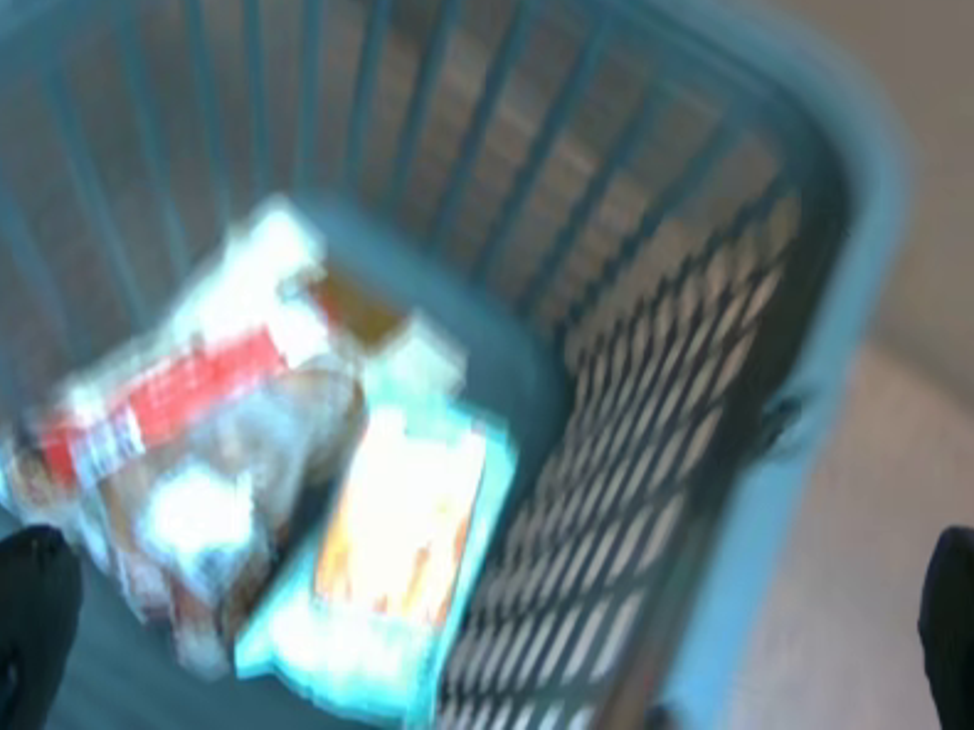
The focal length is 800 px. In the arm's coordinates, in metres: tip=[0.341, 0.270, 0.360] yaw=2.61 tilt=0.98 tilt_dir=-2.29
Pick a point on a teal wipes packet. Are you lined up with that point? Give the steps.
Teal wipes packet: at (351, 632)
Spot straight below the gripper: (309, 670)
Error right in the image ≈ 0.013 m
Error up in the image ≈ 0.013 m
Image right, in the arm's axes = (cos(yaw), sin(yaw)) = (cos(2.61), sin(2.61)) = (-0.862, 0.507)
Image up, in the arm's axes = (-sin(yaw), cos(yaw)) = (-0.507, -0.862)
Move = error right × image right + error up × image up = 0.013 × (-0.862, 0.507) + 0.013 × (-0.507, -0.862) = (-0.018, -0.005) m
Goal = tip + move = (0.341, 0.270) + (-0.018, -0.005) = (0.323, 0.265) m
Distance to move = √((-0.018)² + (-0.005)²) = 0.019 m
Lined up (within 0.02 m)? 0.019 < 0.02, so yes
